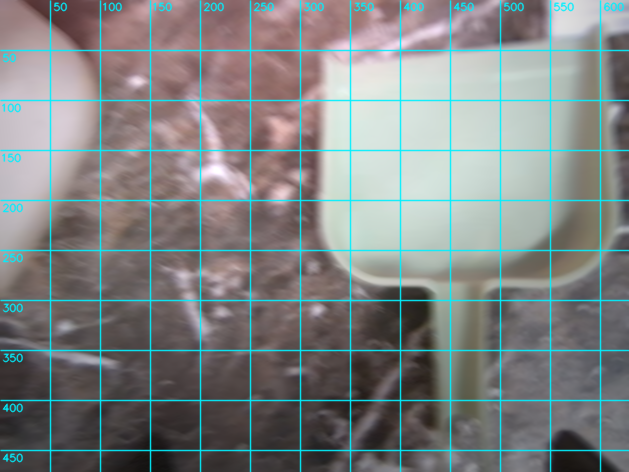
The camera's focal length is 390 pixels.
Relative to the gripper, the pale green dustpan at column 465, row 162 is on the right.
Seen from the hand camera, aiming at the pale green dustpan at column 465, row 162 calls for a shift up.
